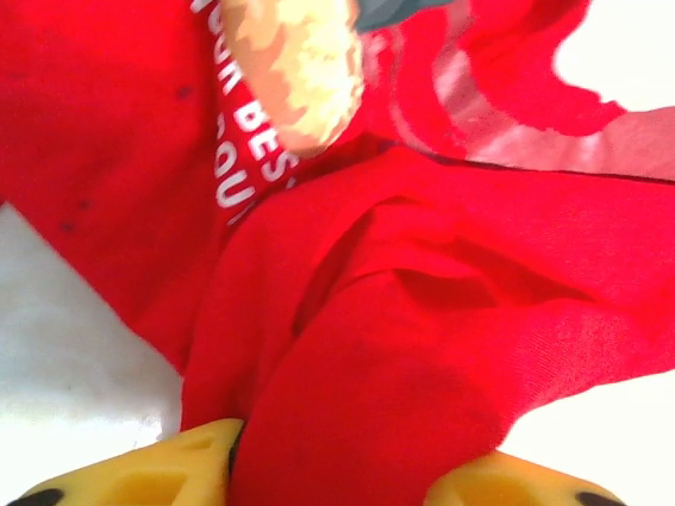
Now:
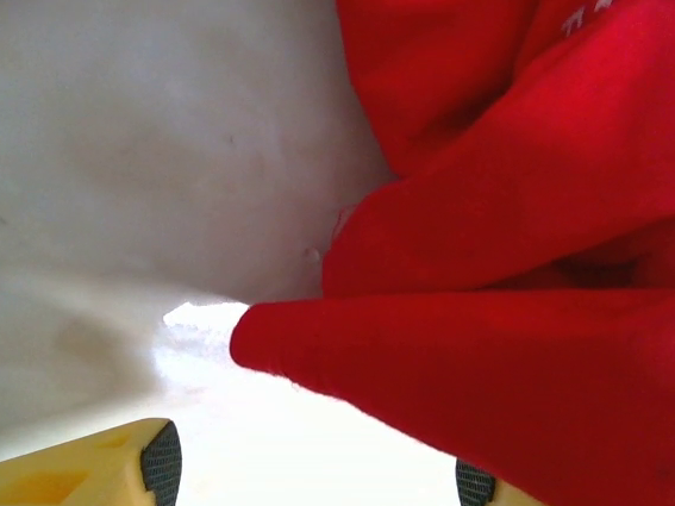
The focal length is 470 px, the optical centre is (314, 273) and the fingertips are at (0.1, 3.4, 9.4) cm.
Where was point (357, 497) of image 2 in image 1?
out of view
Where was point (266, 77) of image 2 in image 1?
[80, 339]
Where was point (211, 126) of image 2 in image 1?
[50, 383]
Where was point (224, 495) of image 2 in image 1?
out of view
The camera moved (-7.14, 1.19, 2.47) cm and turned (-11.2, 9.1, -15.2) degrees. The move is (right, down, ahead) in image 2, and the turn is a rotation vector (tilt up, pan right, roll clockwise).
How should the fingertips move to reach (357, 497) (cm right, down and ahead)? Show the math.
Match in image 1: out of view, so can't triangulate
Depth by eye ~ 15.0 cm
Right of the camera = (x - centre x) * depth / focal length = (357 - 314) * 15.0 / 470 = 1.4 cm
Down from the camera = (y - centre y) * depth / focal length = (497 - 273) * 15.0 / 470 = 7.1 cm
Offset = (right, down, depth) - fingertips = (1.4, 7.1, 15.0) - (0.1, 3.4, 9.4) = (1.3, 3.7, 5.6) cm
Would closing now pinch that exact spot? no
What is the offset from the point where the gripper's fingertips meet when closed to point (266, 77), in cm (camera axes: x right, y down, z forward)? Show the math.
Match in image 1: (80, 339)
Lens distortion: small
Corrected for the turn = (80, 339) rotated by (11.2, -9.1, 15.2) degrees = (-21, 169)
Shift in x = -21 - 266 = -287 px
Pixels from centre = -21 - 314 = -335 px
Depth = (focal length * move right - pixels from centre * move ahead) / shift = (470 * (-7.14) - (-335) * 2.47) / (-287) = (-3355.8 - (-827.45)) / (-287) = -2528.35 / (-287) = 8.8 cm
Right of the camera = (x - centre x) * depth / focal length = (266 - 314) * 8.8 / 470 = -0.9 cm
Down from the camera = (y - centre y) * depth / focal length = (77 - 273) * 8.8 / 470 = -3.7 cm
Offset = (right, down, depth) - fingertips = (-0.9, -3.7, 8.8) - (0.1, 3.4, 9.4) = (-1.0, -7.1, -0.6) cm
Would closing now pinch that exact spot? no
